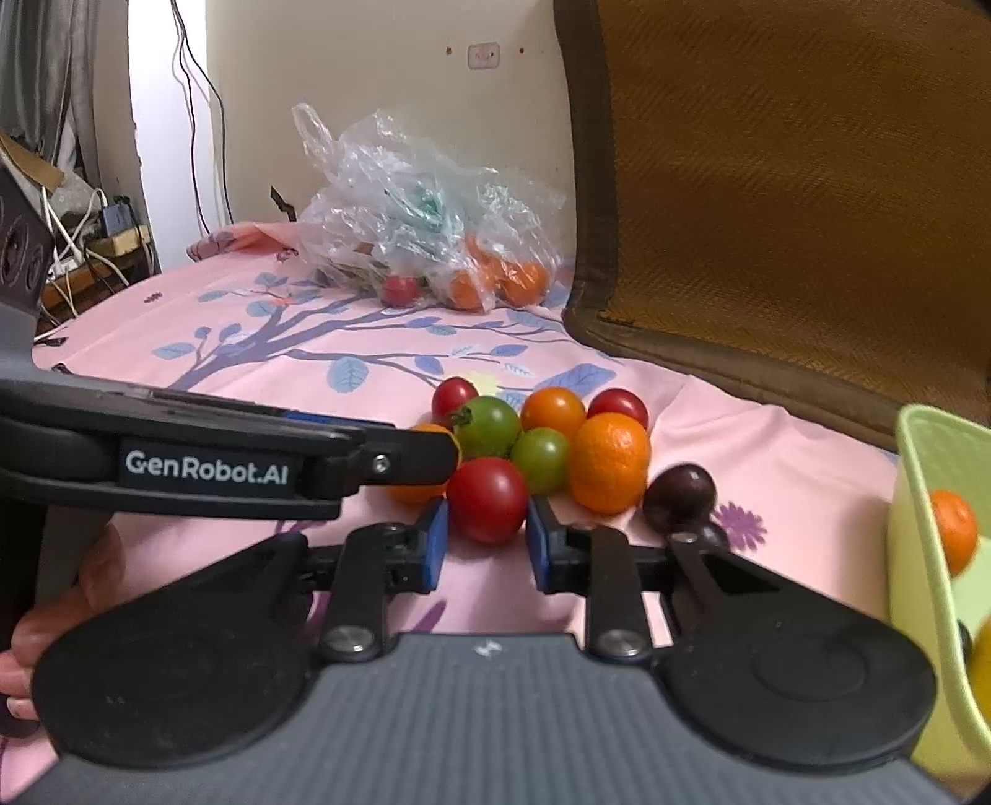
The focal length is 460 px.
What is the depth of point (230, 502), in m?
0.087
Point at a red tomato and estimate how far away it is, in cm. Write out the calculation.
Location: (488, 499)
Edges: (487, 457), (487, 545)
Size in pixels = 545 - 457 = 88 px
Real size: about 2.8 cm
Distance from the camera = focal length * real size / size in pixels = 460 * 2.8 / 88 = 14.6 cm
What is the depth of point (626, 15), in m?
0.239
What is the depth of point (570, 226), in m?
0.368
